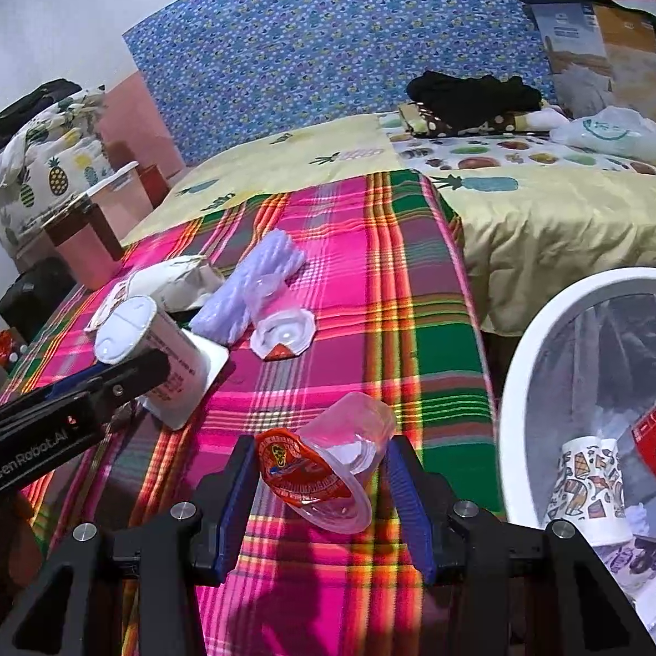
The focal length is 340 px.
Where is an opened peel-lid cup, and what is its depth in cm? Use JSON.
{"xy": [283, 331], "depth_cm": 22.6}
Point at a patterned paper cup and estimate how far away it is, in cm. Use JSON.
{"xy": [591, 492], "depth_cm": 15.5}
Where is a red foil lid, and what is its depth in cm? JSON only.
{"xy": [322, 470], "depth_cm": 10.9}
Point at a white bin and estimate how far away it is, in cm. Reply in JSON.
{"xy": [516, 392], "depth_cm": 13.9}
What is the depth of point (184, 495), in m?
0.16
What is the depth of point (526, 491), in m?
0.11
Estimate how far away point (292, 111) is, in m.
1.09
